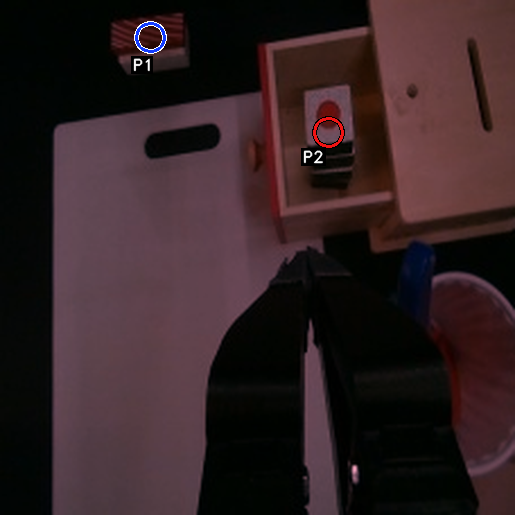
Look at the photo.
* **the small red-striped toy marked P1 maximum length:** 72 mm
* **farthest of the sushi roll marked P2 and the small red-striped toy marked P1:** the small red-striped toy
